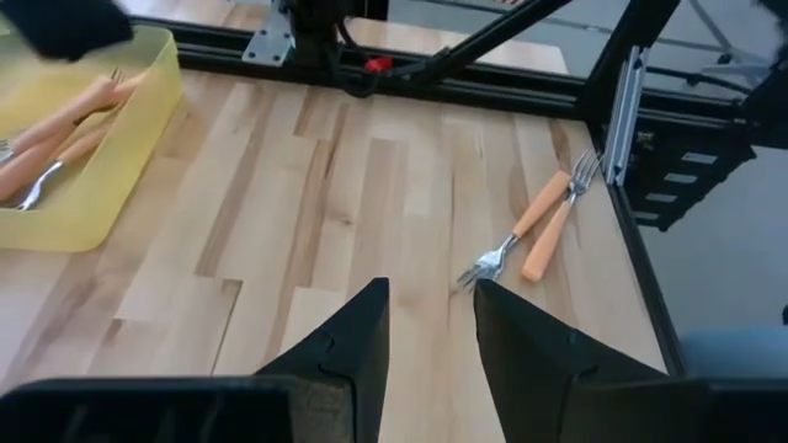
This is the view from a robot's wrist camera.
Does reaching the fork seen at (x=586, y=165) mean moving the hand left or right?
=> Right!
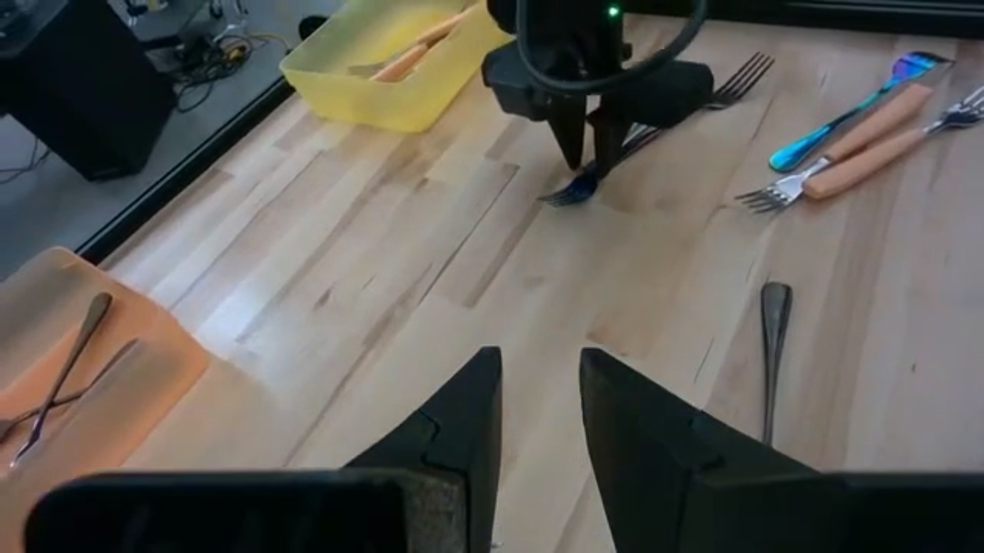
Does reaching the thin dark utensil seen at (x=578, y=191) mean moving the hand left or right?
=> Right!
